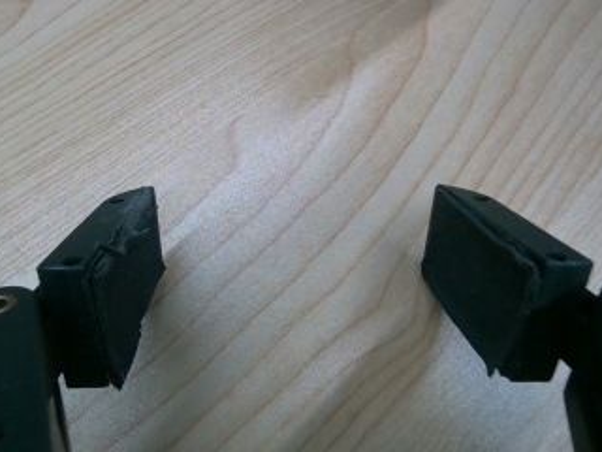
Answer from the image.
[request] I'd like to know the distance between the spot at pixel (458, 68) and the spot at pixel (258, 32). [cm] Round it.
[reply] 7 centimeters.
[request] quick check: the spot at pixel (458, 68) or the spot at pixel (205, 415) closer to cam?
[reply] The spot at pixel (205, 415).
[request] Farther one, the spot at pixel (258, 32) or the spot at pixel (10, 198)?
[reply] The spot at pixel (258, 32).
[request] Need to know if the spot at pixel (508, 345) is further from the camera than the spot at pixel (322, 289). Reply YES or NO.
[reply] NO.
